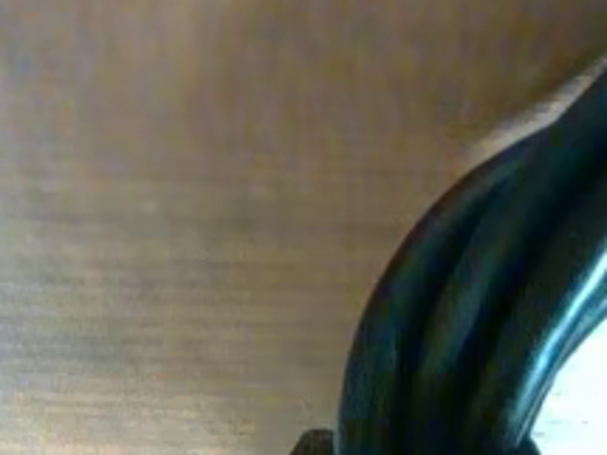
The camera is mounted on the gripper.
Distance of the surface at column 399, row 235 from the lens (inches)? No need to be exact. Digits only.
4
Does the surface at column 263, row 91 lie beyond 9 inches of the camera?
no
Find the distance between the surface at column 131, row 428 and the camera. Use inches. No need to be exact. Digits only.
4
